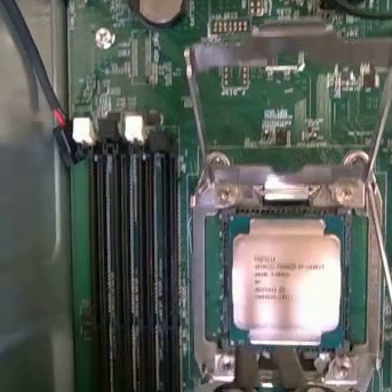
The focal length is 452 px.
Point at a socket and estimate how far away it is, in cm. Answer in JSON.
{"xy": [207, 299], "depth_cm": 18.5}
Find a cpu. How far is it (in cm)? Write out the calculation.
Position in the image: (287, 280)
Opposite edges: (231, 282), (341, 282)
Apparent size = 341 - 231 = 110 px
Real size: about 4.3 cm
Depth = focal length * real size / apparent size = 452 * 4.3 / 110 = 17.7 cm
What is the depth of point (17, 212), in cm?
15.8
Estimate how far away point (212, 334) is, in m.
0.186
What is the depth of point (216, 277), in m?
0.183
